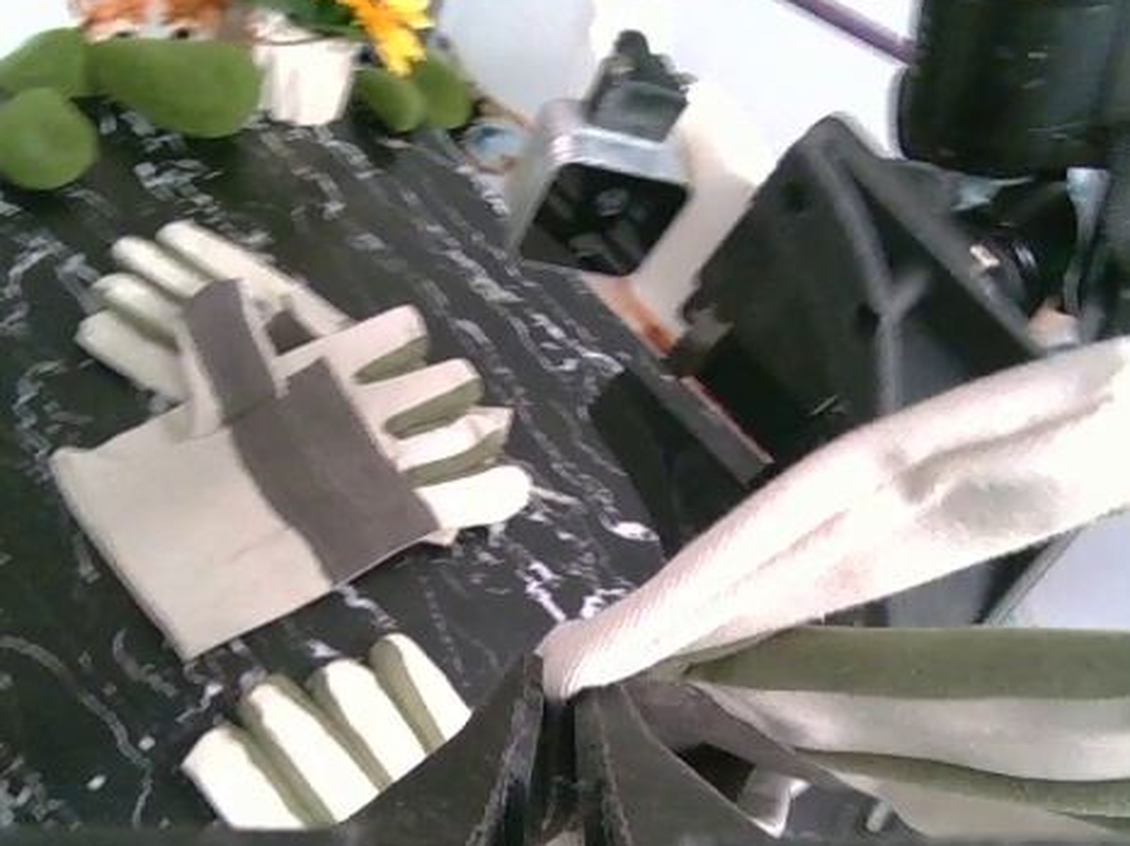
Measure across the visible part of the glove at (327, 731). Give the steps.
Actual size ≈ 12.8 cm
Opposite edges: (221, 815), (425, 655)
Size in the image = √((425 − 221)² + (815 − 655)²) = 259 px
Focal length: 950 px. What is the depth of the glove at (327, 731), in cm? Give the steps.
Distance = focal length × actual size / size in the image = 950 × 12.8 / 259 = 46.9 cm
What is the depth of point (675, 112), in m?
0.24
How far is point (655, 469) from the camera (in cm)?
26.7
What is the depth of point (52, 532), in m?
0.46
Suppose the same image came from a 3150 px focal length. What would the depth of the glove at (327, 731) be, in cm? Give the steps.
Distance = focal length × actual size / size in the image = 3150 × 12.8 / 259 = 155.7 cm
